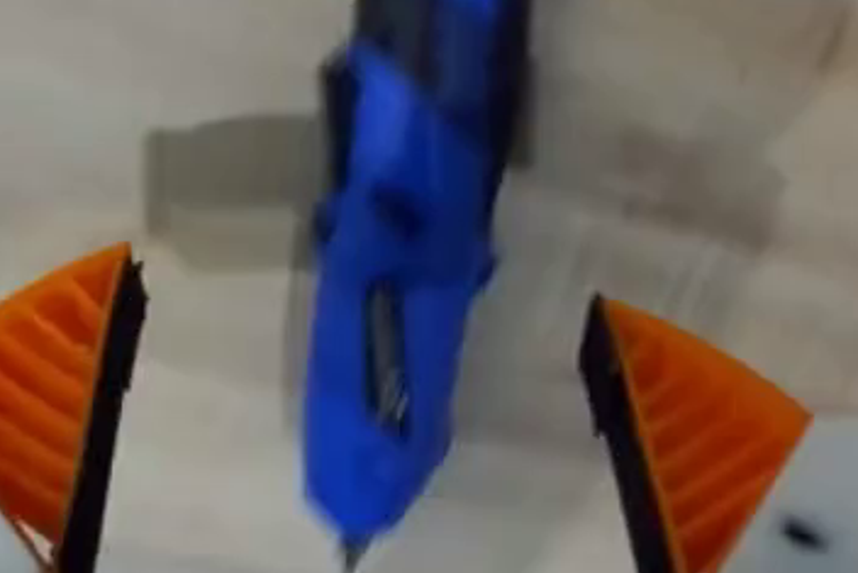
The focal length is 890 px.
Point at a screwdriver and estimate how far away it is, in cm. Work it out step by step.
Pixel: (403, 218)
Endpoints: (321, 204), (493, 218)
Size in the image = sqrt((493 - 321)**2 + (218 - 204)**2) = 173 px
Physical size ~ 4.9 cm
Depth = focal length * physical size / size in the image = 890 * 4.9 / 173 = 25.2 cm
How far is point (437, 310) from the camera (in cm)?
25.7
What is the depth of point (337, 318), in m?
0.261
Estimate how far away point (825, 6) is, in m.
0.265
